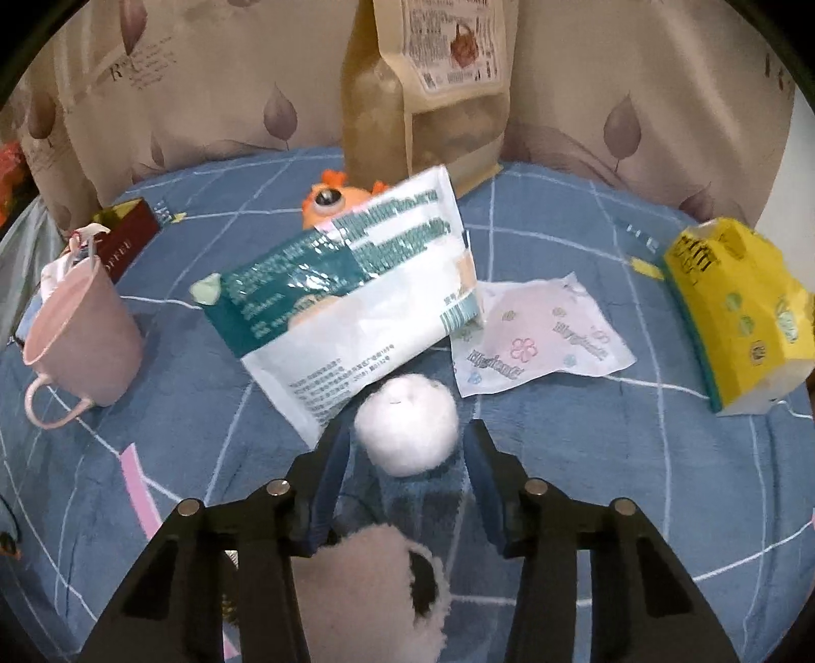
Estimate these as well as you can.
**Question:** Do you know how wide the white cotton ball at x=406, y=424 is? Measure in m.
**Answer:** 0.041

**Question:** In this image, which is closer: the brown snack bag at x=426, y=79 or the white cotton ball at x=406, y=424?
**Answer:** white cotton ball

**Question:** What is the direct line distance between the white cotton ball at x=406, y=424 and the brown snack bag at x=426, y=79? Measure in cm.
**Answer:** 20.7

